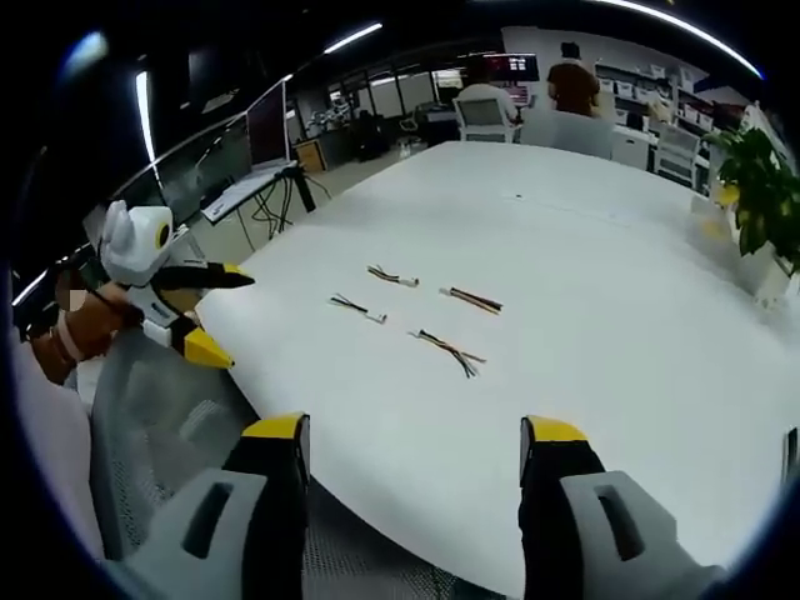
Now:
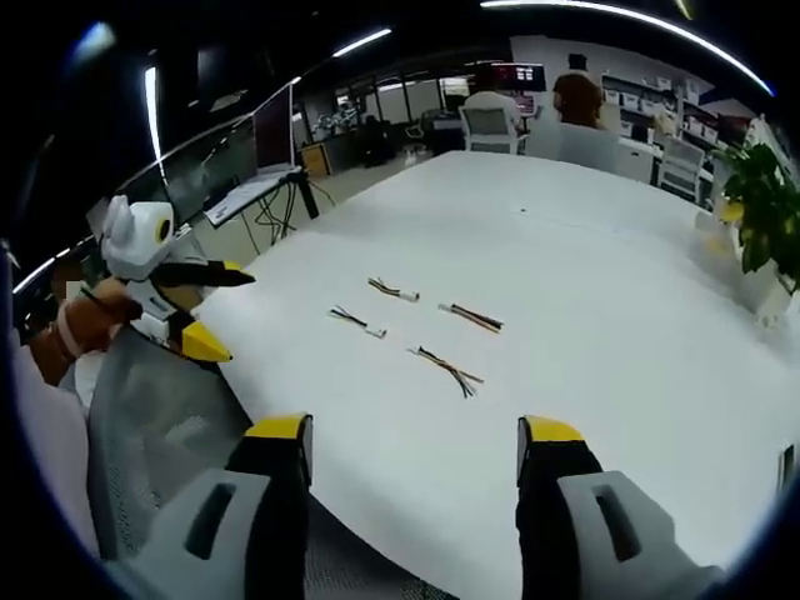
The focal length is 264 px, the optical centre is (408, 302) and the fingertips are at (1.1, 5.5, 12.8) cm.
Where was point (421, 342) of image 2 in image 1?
[422, 325]
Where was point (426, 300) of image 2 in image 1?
[426, 285]
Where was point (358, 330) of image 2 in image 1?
[358, 316]
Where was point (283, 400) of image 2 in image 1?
[283, 395]
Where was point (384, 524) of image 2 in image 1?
[388, 512]
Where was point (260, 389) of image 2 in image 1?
[261, 383]
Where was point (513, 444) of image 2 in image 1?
[515, 442]
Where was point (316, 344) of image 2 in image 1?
[317, 333]
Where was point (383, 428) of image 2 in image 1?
[385, 412]
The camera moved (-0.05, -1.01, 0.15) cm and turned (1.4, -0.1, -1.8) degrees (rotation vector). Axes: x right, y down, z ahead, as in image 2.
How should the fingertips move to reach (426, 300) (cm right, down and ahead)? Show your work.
Same point in image 1: (426, 285)
Lens distortion: small
Corrected for the turn = (426, 285) rotated by (-1.4, 0.1, 1.8) degrees = (427, 292)
Parallax in y = 292 − 300 = -8 px, too small to triangulate
Depth ≈ 34.6 cm
Right of the camera = (x − centre x) × depth / focal length = (426 − 408) × 34.6 / 264 = 2.4 cm
Down from the camera = (y − centre y) × depth / focal length = (300 − 302) × 34.6 / 264 = -0.3 cm
From the fingertips = (right, down, depth) − fingertips = (2.4, -0.3, 34.6) − (1.1, 5.5, 12.8) = (1.3, -5.8, 21.8) cm
Between the fingers? no
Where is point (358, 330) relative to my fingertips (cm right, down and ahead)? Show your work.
Same point in image 1: (358, 316)
Lens distortion: small
Corrected for the turn = (358, 316) rotated by (-1.4, 0.1, 1.8) degrees = (358, 321)
Parallax in y = 321 − 330 = -9 px, too small to triangulate
Depth ≈ 32.8 cm
Right of the camera ≈ -6.4 cm
Down from the camera ≈ 3.6 cm
From the fingertips = (right, down, depth) − fingertips = (-6.4, 3.6, 32.8) − (1.1, 5.5, 12.8) = (-7.5, -1.9, 20.0) cm
Between the fingers? no
